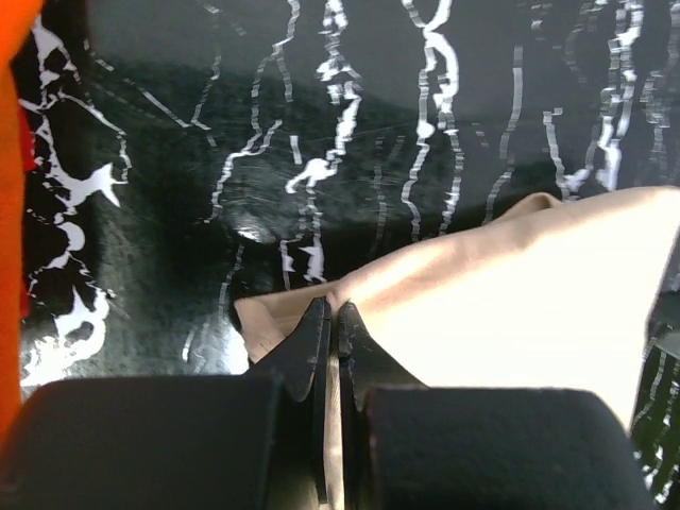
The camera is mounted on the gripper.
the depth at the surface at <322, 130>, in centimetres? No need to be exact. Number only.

17

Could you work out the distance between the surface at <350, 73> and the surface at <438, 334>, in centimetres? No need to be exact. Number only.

12

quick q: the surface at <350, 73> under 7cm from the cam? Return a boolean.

false

